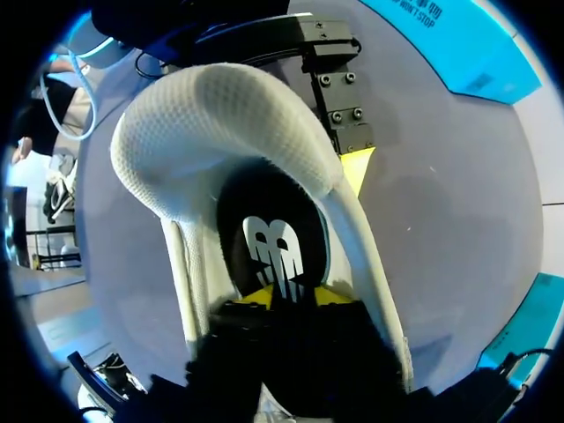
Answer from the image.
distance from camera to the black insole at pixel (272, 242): 0.11 m
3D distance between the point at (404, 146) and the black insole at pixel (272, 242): 0.13 m
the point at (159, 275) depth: 0.14 m
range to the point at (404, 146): 0.13 m
